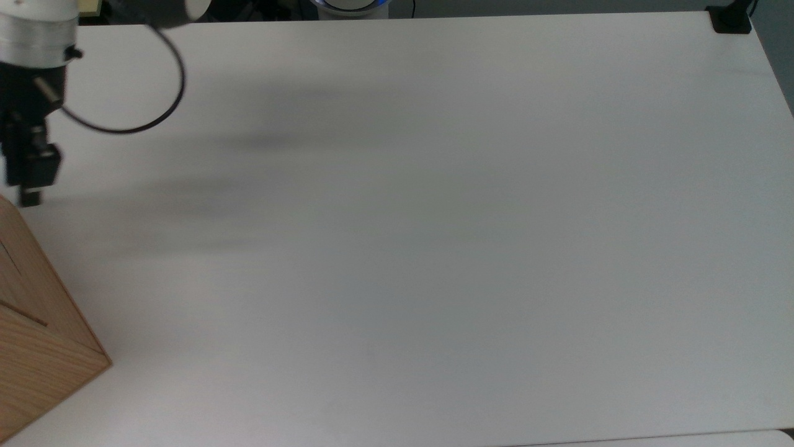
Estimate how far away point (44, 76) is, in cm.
53.1
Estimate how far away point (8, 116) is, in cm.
57.4
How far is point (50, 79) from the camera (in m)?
0.536
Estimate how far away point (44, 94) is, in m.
0.542
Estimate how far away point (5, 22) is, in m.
0.479
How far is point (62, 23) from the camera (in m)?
0.507
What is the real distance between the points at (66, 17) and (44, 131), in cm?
12.2
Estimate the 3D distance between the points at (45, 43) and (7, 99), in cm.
7.3
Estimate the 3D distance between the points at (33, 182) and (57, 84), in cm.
11.0
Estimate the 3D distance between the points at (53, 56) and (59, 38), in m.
0.018
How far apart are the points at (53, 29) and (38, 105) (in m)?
0.083
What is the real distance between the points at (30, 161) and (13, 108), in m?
0.052
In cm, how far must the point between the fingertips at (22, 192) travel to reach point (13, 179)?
2.0
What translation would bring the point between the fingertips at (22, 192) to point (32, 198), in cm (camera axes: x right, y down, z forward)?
2.5, 0.8, -2.1
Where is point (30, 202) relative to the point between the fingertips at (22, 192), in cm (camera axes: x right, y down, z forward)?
2.3, 1.2, -2.2
